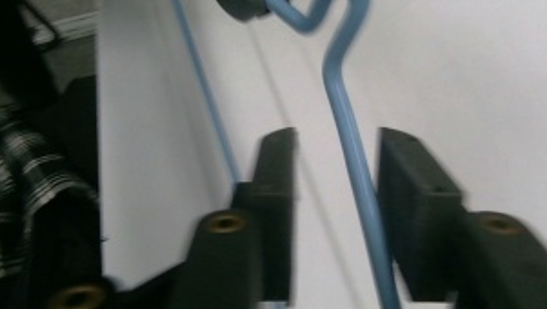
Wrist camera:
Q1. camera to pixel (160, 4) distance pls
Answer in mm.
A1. About 324 mm.

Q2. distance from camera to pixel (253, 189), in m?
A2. Maybe 0.081 m.

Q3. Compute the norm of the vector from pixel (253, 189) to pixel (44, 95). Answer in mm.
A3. About 503 mm.

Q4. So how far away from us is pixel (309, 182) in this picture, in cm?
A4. That's 24.2 cm.

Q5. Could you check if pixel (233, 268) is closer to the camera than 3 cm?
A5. No.

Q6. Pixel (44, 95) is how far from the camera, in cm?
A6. The camera is 49.6 cm from pixel (44, 95).

